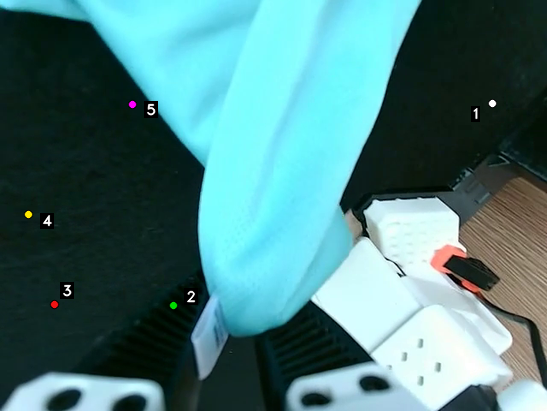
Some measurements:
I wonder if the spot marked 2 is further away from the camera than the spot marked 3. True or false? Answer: False
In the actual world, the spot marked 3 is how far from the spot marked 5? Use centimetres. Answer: 11.2 centimetres
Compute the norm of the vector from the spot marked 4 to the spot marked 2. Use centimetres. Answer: 9.8 centimetres
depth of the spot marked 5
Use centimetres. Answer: 14.8 centimetres
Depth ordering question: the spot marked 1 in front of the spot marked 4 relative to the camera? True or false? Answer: False
